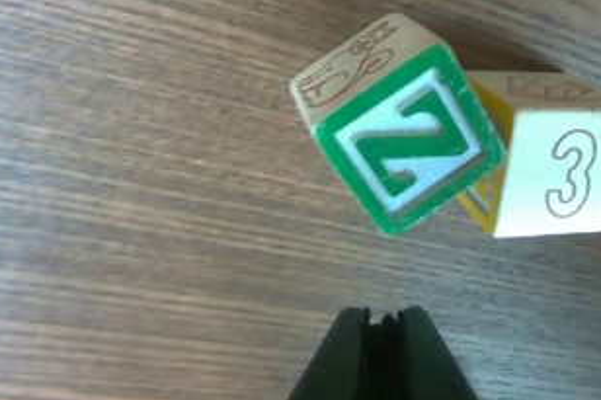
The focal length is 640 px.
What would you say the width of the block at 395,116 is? The block at 395,116 is roughly 3.0 centimetres across.
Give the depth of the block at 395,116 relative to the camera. The distance from the camera to the block at 395,116 is 11.8 centimetres.
